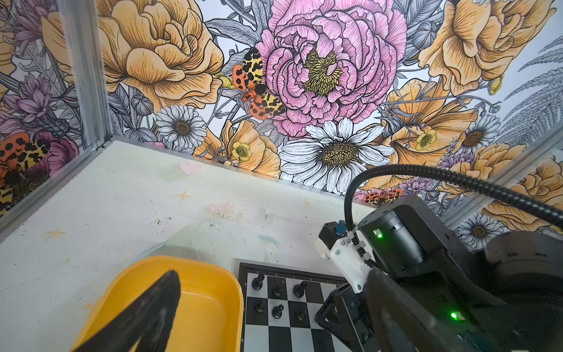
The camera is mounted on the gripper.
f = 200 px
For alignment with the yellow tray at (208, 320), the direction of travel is left.
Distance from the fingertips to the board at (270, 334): two hundred sixty-three millimetres.
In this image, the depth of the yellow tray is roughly two hundred eighty-six millimetres.
